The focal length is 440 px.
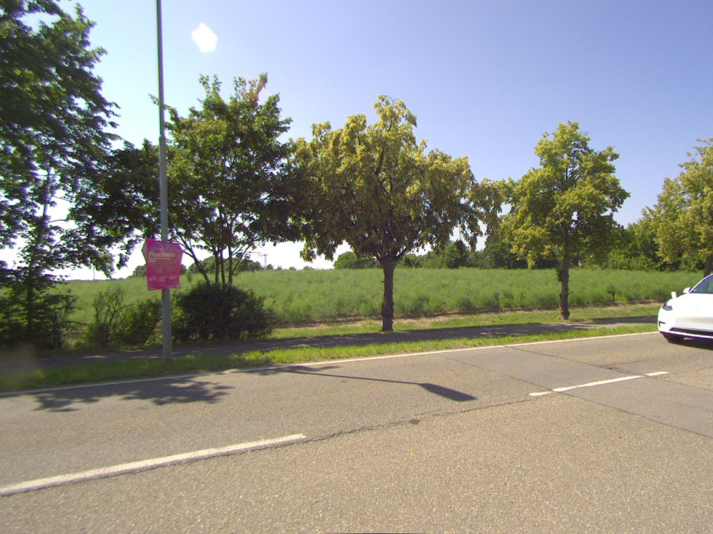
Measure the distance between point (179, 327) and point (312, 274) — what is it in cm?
3277

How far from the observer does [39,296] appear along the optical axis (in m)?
10.7

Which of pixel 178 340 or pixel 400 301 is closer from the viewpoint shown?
pixel 178 340

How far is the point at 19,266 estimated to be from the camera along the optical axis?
1163cm

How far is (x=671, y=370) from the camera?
6.47m

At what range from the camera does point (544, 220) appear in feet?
58.8

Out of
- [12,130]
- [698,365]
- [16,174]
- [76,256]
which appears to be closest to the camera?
[698,365]

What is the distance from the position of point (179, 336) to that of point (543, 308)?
2028 cm

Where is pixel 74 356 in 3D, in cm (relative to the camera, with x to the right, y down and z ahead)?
(-597, 183, 968)

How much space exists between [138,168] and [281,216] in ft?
12.1

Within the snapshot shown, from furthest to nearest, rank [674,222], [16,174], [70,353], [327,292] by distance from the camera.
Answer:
[327,292] > [674,222] > [16,174] > [70,353]

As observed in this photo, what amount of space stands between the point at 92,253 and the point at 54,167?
2.55m

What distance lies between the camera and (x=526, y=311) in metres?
24.1

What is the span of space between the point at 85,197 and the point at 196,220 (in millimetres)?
2876

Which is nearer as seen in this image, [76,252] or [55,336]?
[55,336]

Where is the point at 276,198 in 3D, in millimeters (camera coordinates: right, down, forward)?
(-2195, -1829, 12361)

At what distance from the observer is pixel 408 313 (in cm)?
2397

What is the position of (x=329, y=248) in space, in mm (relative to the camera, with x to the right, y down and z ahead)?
(-800, -562, 13704)

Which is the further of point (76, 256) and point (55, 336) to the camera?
point (76, 256)

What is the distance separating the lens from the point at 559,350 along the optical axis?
8241mm

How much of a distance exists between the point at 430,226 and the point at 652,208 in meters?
15.2

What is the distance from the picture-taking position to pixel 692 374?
6209 millimetres

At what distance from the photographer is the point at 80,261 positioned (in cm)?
1284
